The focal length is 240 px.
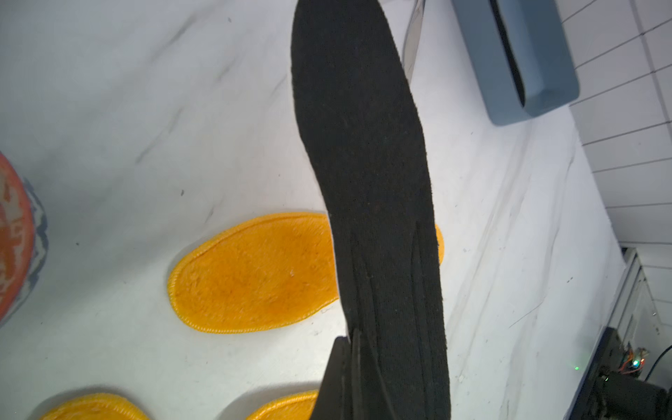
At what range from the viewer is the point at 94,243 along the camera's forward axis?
0.136 metres

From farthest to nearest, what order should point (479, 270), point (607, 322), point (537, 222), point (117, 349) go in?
point (607, 322), point (537, 222), point (479, 270), point (117, 349)

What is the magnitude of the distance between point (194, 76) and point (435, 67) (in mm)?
248

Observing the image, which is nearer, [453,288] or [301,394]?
[301,394]

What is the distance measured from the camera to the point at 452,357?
0.825 feet

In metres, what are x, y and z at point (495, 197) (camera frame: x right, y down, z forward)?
(0.192, -0.016, 0.306)

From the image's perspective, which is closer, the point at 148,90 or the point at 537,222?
the point at 148,90

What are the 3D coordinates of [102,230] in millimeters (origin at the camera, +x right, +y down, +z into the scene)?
(-143, 11, 138)

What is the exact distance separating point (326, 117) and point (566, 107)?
0.538m

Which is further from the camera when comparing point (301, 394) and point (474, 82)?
point (474, 82)

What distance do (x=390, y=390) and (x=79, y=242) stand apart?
0.180 metres

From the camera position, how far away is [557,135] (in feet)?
1.297

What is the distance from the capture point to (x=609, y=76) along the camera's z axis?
1.333ft

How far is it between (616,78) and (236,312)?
0.649 metres

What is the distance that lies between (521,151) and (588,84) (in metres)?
0.247

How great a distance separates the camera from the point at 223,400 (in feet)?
0.516

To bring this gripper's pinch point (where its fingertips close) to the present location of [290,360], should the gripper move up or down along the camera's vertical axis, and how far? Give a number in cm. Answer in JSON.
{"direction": "down", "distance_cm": 5.5}

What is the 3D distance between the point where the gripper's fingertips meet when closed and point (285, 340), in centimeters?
10.4

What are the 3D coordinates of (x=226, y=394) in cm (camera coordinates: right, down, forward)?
(-8.1, 11.6, 15.8)

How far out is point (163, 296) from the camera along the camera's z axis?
0.148 metres

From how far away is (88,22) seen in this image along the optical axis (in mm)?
143

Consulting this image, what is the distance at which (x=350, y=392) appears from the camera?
6.6cm

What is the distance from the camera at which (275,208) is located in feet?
0.601

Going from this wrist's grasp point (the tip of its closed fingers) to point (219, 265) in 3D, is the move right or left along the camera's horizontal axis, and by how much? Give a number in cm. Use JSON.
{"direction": "left", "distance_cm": 8.6}

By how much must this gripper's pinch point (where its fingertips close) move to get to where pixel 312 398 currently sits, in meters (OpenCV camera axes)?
(-0.026, 0.082, 0.082)

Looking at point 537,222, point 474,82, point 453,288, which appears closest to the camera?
point 453,288

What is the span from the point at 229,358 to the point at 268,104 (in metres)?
0.176
